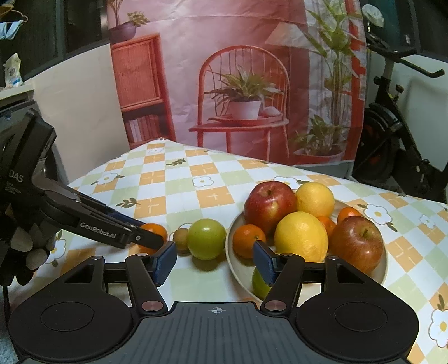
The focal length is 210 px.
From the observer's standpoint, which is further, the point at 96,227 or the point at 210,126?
the point at 210,126

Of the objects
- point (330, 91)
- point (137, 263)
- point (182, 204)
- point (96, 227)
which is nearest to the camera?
point (137, 263)

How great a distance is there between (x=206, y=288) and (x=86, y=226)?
0.134 metres

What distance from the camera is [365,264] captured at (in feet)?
0.497

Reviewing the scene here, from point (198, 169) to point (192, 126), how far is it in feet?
1.573

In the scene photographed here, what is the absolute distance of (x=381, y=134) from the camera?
85.4 centimetres

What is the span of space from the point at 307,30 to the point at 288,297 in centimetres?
104.9

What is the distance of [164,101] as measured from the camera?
0.769 metres

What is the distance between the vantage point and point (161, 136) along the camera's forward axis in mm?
844

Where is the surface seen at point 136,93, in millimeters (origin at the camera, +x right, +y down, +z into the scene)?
(-317, -412, 727)

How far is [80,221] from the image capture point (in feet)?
0.458

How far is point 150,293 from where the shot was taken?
2.52 inches

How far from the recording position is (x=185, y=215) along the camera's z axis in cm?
31.4

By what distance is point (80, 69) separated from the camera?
0.838 m

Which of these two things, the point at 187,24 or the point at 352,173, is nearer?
the point at 187,24

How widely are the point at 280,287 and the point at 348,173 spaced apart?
52.42 inches

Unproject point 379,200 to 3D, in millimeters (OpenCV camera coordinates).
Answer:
(301, 8, 294)

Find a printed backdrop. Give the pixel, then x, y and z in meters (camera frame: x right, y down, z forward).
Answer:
[238, 84], at (0.098, -0.464, 0.774)
